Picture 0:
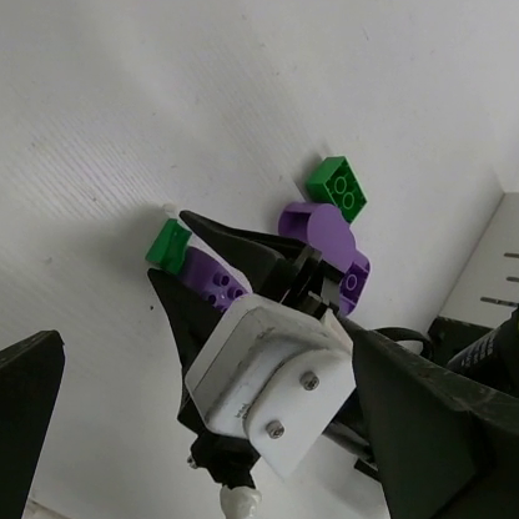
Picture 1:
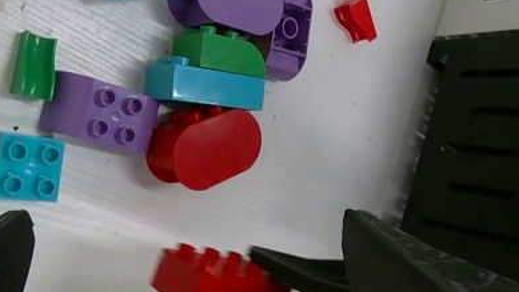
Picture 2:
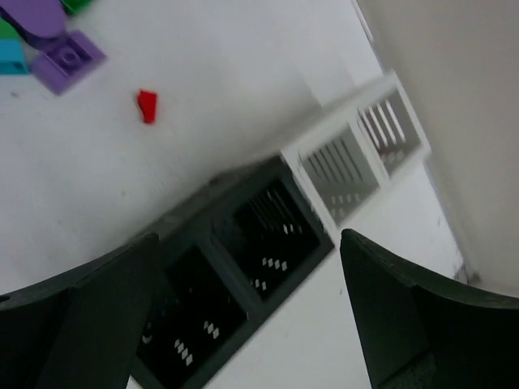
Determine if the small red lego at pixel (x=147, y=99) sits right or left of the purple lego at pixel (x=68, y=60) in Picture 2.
right
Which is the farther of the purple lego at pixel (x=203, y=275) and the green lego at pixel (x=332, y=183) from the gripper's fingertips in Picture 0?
green lego
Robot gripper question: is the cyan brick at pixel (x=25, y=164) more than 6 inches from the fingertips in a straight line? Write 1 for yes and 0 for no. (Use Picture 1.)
0
